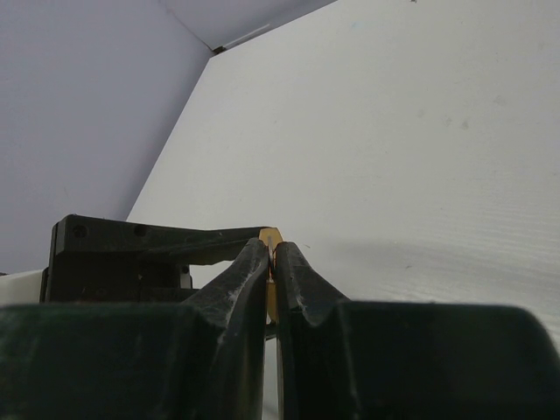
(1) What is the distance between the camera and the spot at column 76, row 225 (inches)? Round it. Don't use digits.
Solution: Eight inches
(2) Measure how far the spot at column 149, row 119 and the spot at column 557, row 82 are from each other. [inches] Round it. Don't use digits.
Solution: Twenty-nine inches
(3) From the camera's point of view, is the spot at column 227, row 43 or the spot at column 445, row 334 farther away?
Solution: The spot at column 227, row 43
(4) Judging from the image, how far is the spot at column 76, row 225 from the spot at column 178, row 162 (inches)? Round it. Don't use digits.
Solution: Nineteen inches
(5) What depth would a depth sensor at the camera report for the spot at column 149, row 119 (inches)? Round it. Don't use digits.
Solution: Thirty inches
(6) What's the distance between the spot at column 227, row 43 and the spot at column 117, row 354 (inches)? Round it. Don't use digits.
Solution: Thirty-five inches
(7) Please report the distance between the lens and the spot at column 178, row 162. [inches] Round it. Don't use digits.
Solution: Twenty-six inches
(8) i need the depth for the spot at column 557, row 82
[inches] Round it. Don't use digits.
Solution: Ten inches
